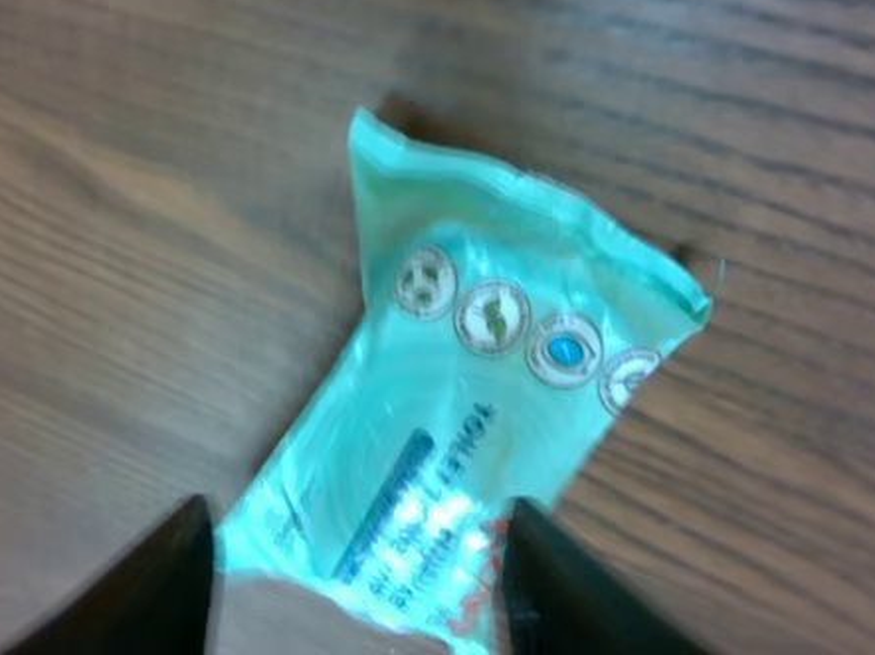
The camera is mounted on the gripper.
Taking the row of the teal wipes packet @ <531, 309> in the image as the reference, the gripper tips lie below it.
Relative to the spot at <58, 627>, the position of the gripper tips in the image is higher.
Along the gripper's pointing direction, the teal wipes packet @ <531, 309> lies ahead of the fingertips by 2.6 cm.
